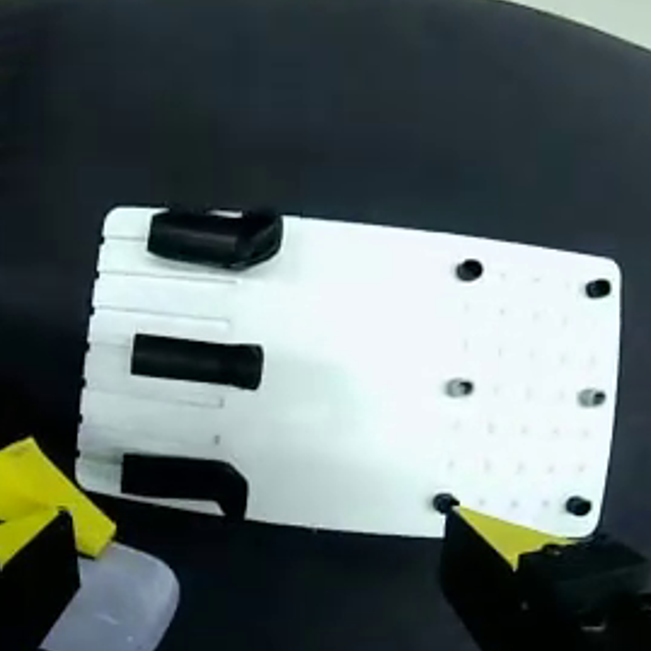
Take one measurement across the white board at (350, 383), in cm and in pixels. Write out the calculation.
Actual span ≈ 15.6 cm
Edges: (336, 527), (366, 226)
Span in the image = sqrt((366 - 336)^2 + (527 - 226)^2) = 302 px
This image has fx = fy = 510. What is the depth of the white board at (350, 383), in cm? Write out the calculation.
Distance = focal length * actual span / span in the image = 510 * 15.6 / 302 = 26.3 cm
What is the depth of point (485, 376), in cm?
24.8
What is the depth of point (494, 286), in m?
0.251
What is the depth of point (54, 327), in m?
0.274
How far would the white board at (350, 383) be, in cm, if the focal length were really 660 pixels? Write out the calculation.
Distance = focal length * actual span / span in the image = 660 * 15.6 / 302 = 34.1 cm
